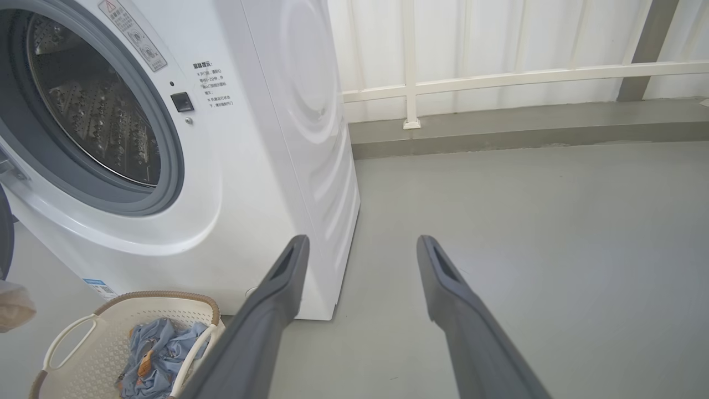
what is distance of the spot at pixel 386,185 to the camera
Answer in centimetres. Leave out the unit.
89.6
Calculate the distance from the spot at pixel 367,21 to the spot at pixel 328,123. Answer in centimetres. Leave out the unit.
61.5
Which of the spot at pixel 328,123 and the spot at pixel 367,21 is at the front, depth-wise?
spot at pixel 328,123
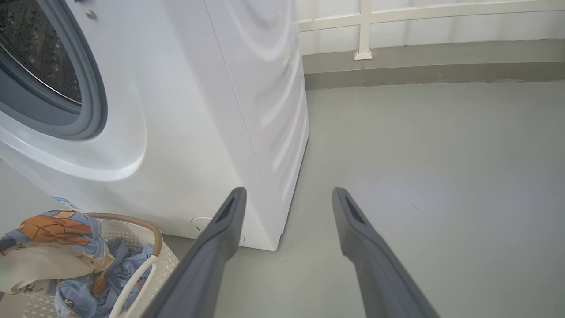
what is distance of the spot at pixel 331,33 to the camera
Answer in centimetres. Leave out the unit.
88.3
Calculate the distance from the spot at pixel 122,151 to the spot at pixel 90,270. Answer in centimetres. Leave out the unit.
23.0
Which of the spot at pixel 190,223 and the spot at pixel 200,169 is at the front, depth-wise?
spot at pixel 200,169
